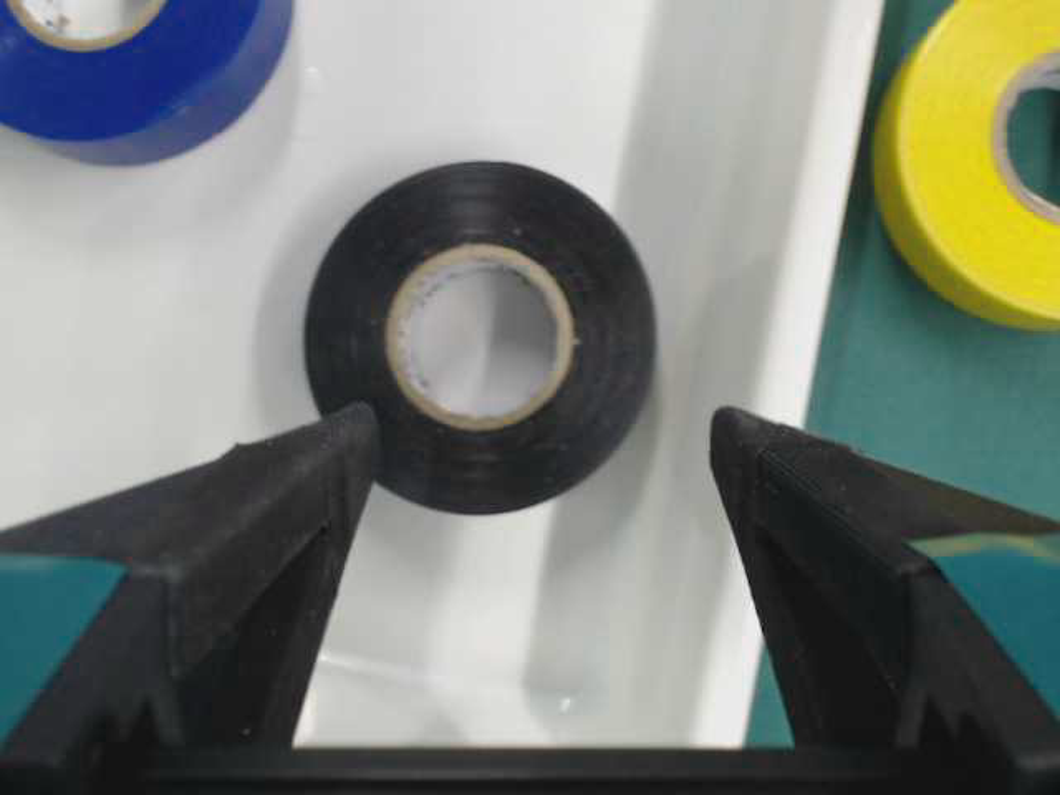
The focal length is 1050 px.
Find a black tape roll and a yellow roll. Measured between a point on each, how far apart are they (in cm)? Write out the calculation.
Black tape roll: pixel (502, 207), depth ≈ 20.4 cm
Yellow roll: pixel (978, 236), depth ≈ 20.4 cm
Offset in the image plane ≈ 9.3 cm
Depth offset = 20.4 − 20.4 = 0.0 cm
Total distance = √(offset in the image plane² + depth offset²) = √(9.3² + 0.0²) = 9.3 cm
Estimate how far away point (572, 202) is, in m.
0.203
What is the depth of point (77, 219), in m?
0.230
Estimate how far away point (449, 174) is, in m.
0.205
